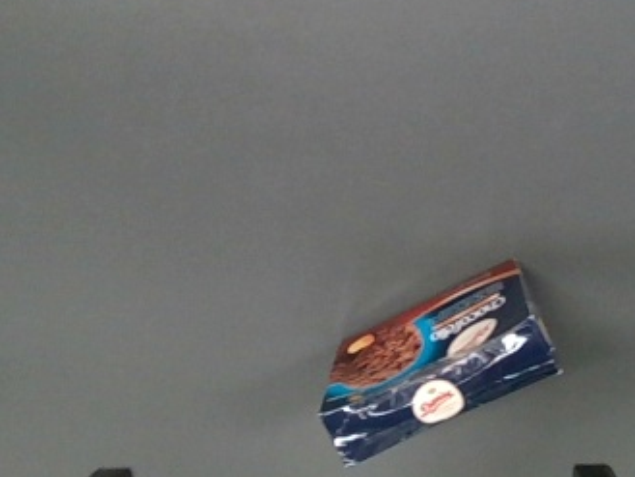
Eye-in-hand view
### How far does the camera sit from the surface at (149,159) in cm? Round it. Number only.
60

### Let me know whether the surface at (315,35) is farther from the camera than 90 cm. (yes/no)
no

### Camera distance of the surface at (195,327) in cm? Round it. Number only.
64

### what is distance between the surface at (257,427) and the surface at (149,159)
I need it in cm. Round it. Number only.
24

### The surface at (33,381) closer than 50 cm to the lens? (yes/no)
no

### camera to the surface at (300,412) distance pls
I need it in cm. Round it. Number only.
65

